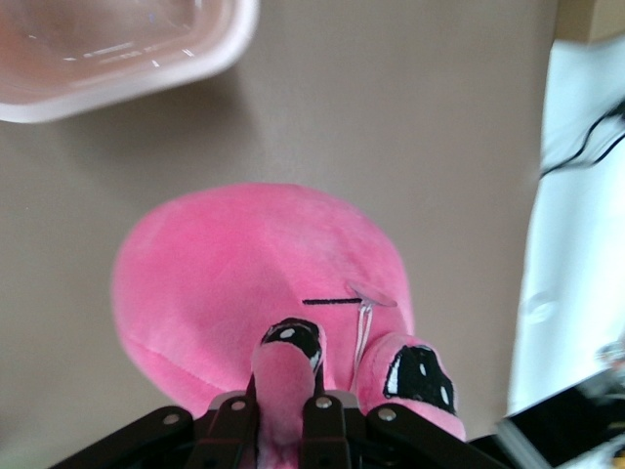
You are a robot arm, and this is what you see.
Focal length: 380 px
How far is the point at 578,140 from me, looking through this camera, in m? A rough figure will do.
Around 0.65 m

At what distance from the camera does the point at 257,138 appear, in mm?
Around 478 mm

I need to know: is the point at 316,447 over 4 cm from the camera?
Yes

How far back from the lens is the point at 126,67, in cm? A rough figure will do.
Around 39 cm

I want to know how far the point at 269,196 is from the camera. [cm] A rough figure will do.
Around 29 cm

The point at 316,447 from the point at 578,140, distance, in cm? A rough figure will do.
Around 75 cm

